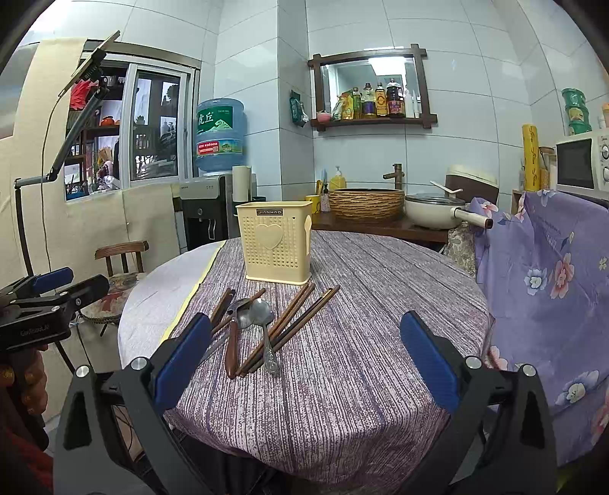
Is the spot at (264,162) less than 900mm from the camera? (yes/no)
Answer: no
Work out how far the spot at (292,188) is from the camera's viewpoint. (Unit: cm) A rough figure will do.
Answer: 126cm
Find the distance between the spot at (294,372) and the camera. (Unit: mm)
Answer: 233mm
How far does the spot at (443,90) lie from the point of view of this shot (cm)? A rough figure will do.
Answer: 96cm
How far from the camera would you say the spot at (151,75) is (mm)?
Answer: 820mm
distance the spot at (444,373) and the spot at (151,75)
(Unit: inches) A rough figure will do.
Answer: 61in
